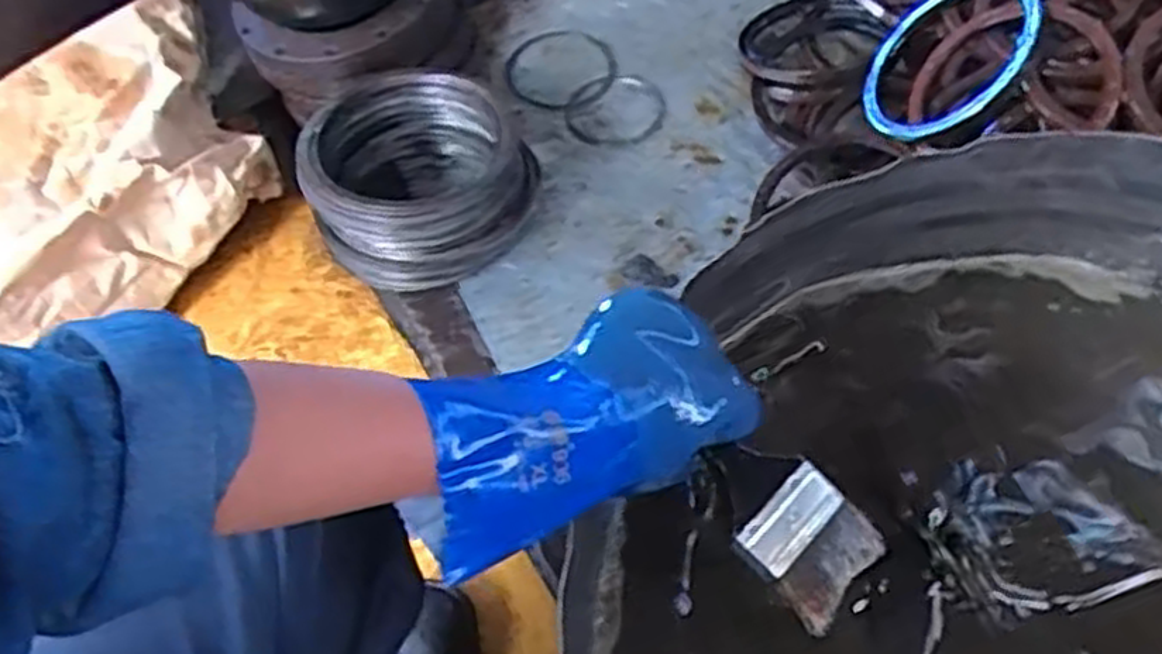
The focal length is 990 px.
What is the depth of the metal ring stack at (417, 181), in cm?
115.8
